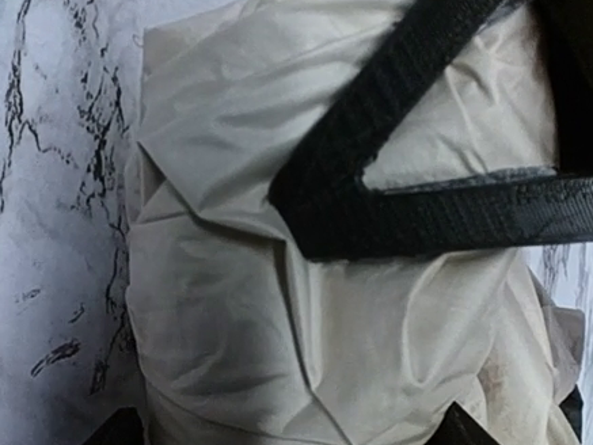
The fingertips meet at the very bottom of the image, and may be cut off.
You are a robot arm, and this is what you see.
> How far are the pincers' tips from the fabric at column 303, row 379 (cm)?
3.4
